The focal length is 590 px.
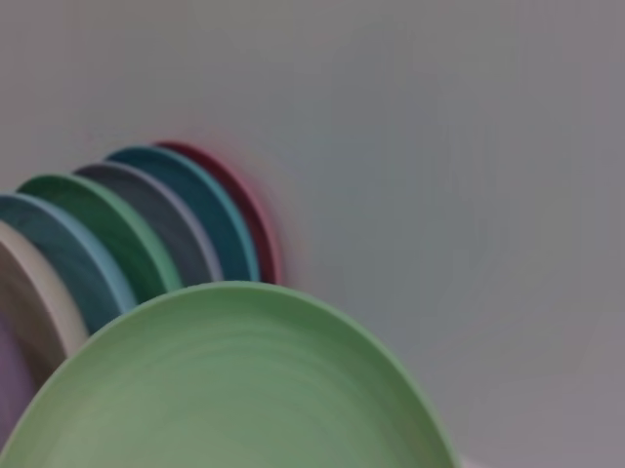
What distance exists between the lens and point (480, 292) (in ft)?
1.318

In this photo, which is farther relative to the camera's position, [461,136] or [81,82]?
[81,82]

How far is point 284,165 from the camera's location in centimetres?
44.7

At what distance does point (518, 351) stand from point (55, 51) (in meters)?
0.454

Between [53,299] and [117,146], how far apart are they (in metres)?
0.242

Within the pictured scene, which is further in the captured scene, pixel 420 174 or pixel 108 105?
pixel 108 105

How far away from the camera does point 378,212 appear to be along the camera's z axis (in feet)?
1.382

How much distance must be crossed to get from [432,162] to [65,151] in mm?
355

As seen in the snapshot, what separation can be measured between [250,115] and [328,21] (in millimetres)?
94

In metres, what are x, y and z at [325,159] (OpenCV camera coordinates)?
(0.005, -0.055, 0.428)

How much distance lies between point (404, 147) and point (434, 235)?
0.208 feet

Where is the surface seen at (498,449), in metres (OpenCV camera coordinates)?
(0.130, 0.156, 0.434)

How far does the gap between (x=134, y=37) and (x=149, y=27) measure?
2.0 cm

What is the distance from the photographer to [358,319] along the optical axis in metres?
0.460

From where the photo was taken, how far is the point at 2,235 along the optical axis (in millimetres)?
316

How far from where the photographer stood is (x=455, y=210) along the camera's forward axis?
15.45 inches

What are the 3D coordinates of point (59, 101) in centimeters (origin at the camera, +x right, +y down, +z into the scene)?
(-23.6, -12.2, 54.3)

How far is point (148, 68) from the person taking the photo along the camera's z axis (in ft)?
1.571

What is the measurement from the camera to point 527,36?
1.103 feet

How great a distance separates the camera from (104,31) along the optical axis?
0.490 metres
